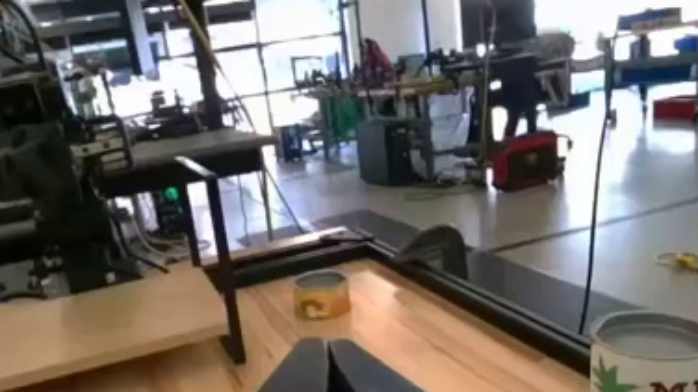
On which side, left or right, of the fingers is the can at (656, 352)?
right
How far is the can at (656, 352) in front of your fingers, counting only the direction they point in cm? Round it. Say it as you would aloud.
twenty-one centimetres
